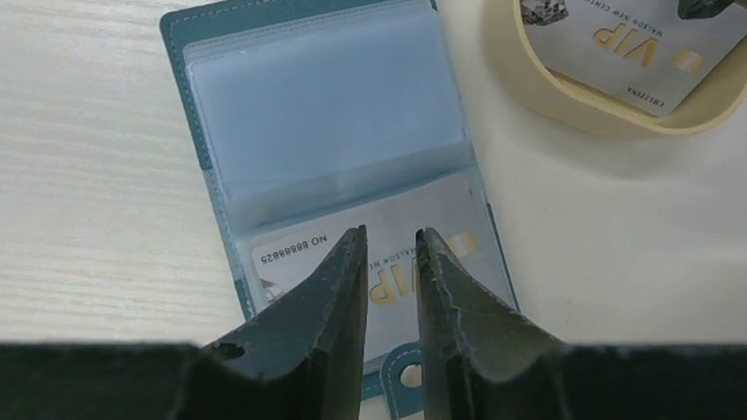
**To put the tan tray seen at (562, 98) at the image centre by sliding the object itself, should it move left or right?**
left

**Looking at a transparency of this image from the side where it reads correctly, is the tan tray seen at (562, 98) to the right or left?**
right

